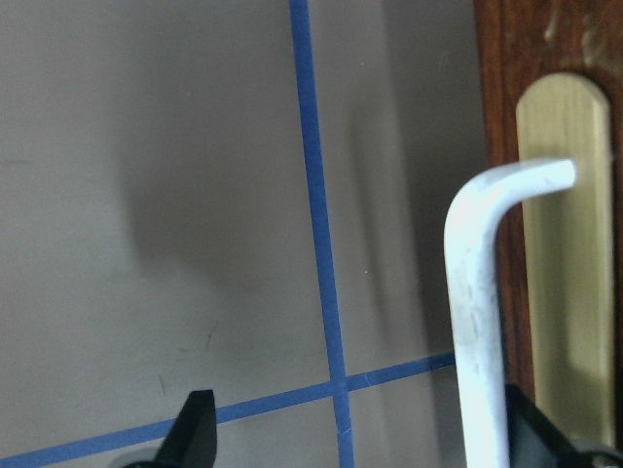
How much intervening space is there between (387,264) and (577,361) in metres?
0.15

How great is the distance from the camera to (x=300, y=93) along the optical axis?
0.804 ft

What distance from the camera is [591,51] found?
0.12m

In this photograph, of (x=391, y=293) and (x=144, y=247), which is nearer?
(x=144, y=247)

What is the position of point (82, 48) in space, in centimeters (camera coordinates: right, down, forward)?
(-11.0, -8.9, 21.3)

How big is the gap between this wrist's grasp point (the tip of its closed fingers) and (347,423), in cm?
14.2

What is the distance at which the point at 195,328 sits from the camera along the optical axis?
0.25 m

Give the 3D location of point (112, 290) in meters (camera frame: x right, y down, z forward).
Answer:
(-0.105, 0.028, 0.236)

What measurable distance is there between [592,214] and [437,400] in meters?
0.22

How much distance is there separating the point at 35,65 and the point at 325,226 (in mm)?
164

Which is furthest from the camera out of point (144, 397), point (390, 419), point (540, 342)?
point (390, 419)

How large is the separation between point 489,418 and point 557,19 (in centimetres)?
11.2

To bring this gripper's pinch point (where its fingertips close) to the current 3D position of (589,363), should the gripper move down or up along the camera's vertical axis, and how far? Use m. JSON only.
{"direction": "up", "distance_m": 0.021}

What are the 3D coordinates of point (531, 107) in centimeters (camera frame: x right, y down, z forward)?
(6.3, -3.7, 13.1)

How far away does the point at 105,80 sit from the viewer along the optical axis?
0.717 feet

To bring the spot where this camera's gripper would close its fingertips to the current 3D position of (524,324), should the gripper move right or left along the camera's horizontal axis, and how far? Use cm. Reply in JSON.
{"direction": "right", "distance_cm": 5.8}

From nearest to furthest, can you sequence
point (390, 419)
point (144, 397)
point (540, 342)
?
point (540, 342) < point (144, 397) < point (390, 419)

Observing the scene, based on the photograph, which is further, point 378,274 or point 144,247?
point 378,274

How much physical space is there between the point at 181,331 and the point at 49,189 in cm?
9.9

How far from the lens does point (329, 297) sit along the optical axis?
27.0 cm

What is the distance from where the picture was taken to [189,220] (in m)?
0.24

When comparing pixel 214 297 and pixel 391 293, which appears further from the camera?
pixel 391 293

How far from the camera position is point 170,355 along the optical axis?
0.820 feet

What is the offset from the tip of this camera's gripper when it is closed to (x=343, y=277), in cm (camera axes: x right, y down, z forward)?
(0.5, -3.3, 11.0)

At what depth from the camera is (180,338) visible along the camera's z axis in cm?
25.0

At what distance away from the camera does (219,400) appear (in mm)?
262

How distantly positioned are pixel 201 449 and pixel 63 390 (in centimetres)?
14.9
